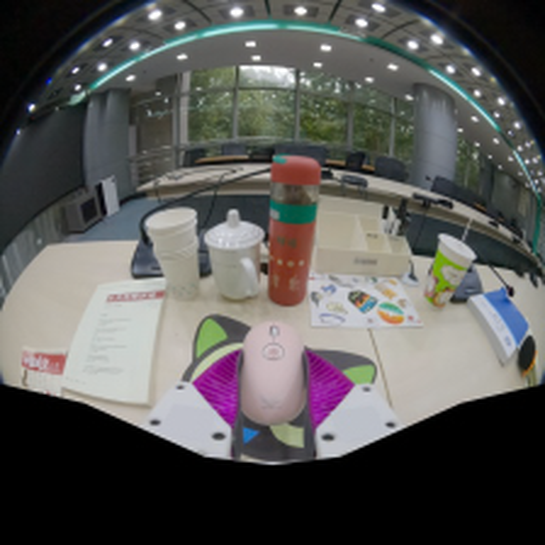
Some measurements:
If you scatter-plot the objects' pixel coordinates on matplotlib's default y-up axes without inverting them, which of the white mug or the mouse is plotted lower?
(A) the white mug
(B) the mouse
A
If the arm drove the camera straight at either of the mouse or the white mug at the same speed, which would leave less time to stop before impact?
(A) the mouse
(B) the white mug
A
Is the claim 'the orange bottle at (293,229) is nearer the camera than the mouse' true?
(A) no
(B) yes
A
